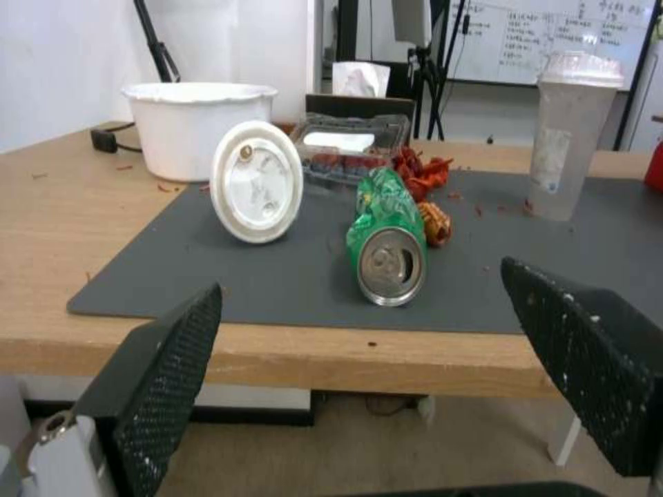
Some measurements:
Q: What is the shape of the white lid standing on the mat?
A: Round
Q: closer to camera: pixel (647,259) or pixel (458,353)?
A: pixel (458,353)
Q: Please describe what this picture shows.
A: An open gripper faces a wooden table with a grey mat on which lie a crumpled green can, a white lid, a clear plastic container, reddish scraps and a tall translucent cup, with a white tub beside the mat and a whiteboard in the background.
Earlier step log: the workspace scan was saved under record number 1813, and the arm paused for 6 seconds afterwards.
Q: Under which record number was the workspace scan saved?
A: The workspace scan was saved under record number 1813.
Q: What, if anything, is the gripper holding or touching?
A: Nothing
